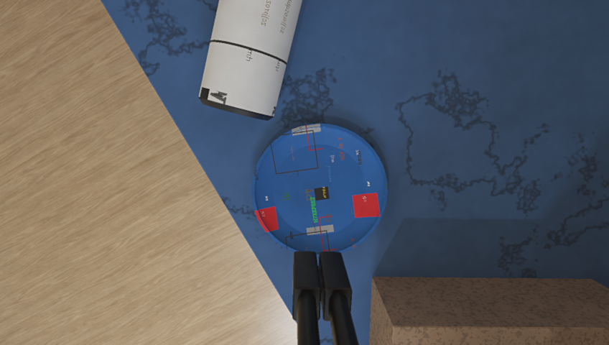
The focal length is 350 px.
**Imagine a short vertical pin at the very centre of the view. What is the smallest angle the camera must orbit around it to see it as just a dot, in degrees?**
9 deg

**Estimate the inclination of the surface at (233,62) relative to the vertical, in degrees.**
83 deg

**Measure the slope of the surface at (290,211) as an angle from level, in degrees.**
0 deg

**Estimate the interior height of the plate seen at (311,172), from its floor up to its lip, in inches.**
0.3 in

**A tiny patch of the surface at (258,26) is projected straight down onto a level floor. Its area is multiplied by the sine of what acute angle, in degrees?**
76 deg

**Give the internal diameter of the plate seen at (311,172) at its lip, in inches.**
5.0 in

